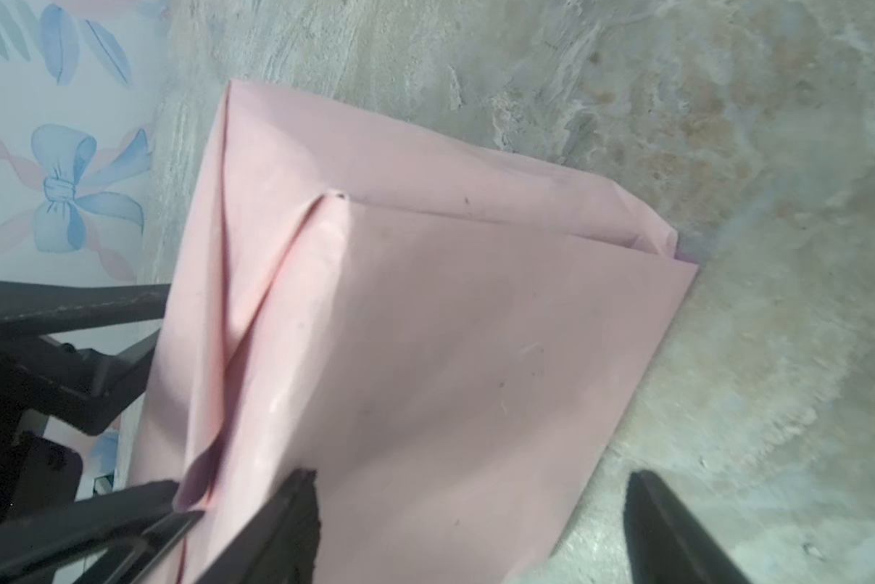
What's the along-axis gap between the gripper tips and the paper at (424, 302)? 1.7 centimetres
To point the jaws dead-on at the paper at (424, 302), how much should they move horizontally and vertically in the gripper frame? 0.8 centimetres to the left, 3.1 centimetres up
